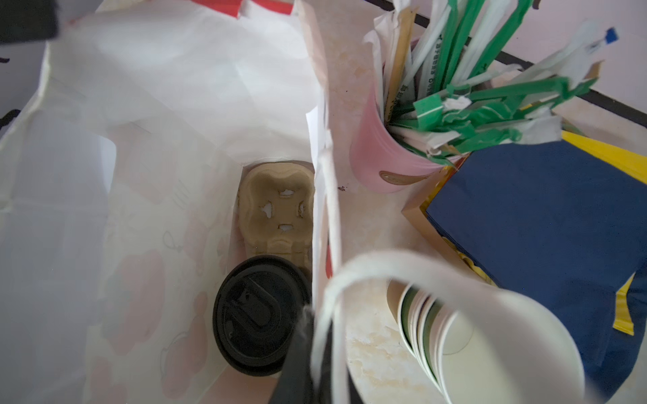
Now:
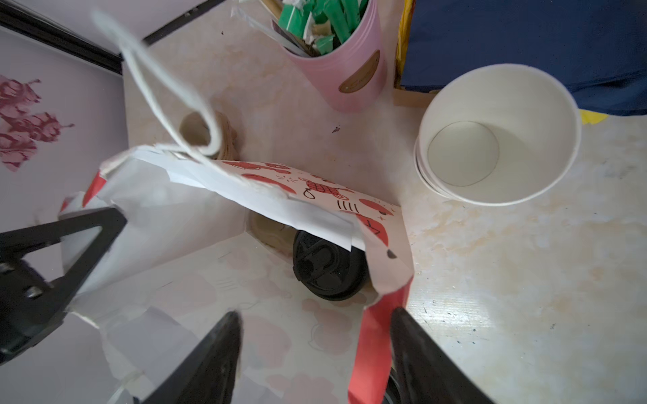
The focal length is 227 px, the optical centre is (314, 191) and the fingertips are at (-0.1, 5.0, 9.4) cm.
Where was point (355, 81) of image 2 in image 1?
[396, 177]
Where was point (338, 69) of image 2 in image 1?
[392, 160]
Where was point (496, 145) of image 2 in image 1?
[466, 342]
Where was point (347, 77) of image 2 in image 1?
[393, 172]
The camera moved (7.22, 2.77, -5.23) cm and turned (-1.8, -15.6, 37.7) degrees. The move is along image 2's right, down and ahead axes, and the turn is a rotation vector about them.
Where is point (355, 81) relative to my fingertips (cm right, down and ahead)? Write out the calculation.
Same point in image 1: (396, 177)
Lens distortion: small
Without the rotation = (396, 177) rotated by (1.8, 15.6, -37.7) degrees = (438, 92)
Shift in x = 438 − 355 = 83 px
Pixels from centre = 438 − 314 = 124 px
Depth = (focal length × move right − pixels from centre × move ahead) / shift = (227 × 7.22 − 124 × (-5.23)) / 83 = (1638.94 − (-648.52)) / 83 = 2287.46 / 83 = 27.6 cm
Right of the camera ≈ 5.0 cm
Down from the camera ≈ -12.6 cm
Offset = (right, down, depth) − fingertips = (5.0, -12.6, 27.6) − (-0.1, 5.0, 9.4) = (5.1, -17.6, 18.2) cm
Between the fingers? no
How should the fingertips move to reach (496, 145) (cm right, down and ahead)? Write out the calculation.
Same point in image 1: (466, 342)
Lens distortion: small
Without the rotation = (466, 342) rotated by (1.8, 15.6, -37.7) degrees = (661, 194)
Shift in x = 661 − 496 = 165 px
Pixels from centre = 661 − 314 = 347 px
Depth = (focal length × move right − pixels from centre × move ahead) / shift = (227 × 7.22 − 347 × (-5.23)) / 165 = (1638.94 − (-1814.81)) / 165 = 3453.75 / 165 = 20.9 cm
Right of the camera ≈ 16.8 cm
Down from the camera ≈ -4.0 cm
Offset = (right, down, depth) − fingertips = (16.8, -4.0, 20.9) − (-0.1, 5.0, 9.4) = (16.9, -9.0, 11.5) cm
Between the fingers? no
